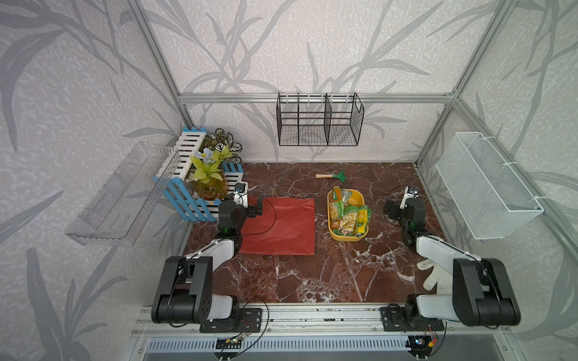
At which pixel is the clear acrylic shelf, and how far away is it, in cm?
(114, 217), 65.2 cm
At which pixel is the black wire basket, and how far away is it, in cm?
(303, 119), 106.3 cm
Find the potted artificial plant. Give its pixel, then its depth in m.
(210, 175), 0.850 m
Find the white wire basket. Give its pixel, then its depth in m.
(497, 205), 0.630 m
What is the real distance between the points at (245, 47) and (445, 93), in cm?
85.2
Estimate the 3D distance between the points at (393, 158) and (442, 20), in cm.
66.8
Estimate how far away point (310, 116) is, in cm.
106.9
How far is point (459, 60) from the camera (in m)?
0.869
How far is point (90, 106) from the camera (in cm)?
59.2
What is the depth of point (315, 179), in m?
1.165
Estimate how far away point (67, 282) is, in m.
0.540
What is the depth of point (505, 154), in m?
0.732
